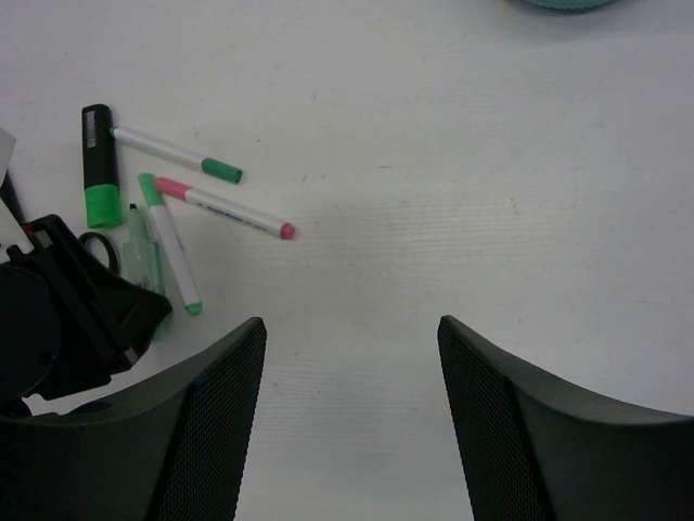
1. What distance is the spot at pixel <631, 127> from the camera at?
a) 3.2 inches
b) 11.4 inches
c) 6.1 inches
b
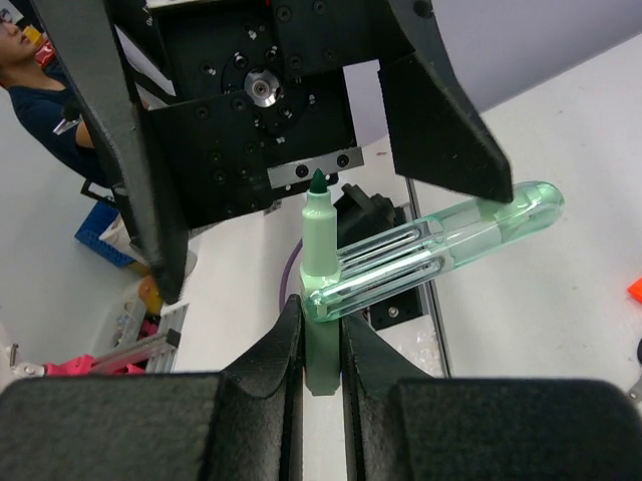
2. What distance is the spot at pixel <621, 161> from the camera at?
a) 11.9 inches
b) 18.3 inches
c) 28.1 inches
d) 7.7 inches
b
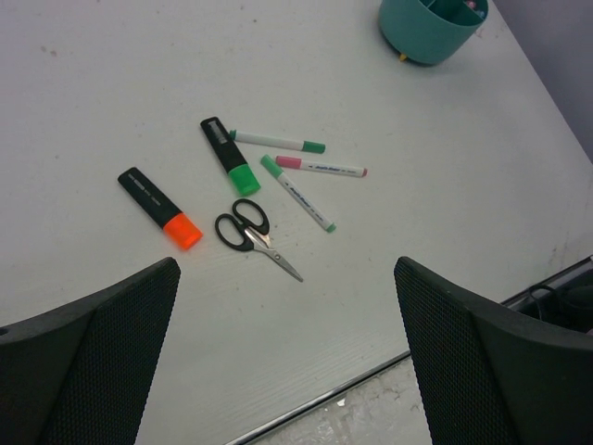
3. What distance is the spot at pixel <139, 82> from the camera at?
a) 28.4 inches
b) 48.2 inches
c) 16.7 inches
c
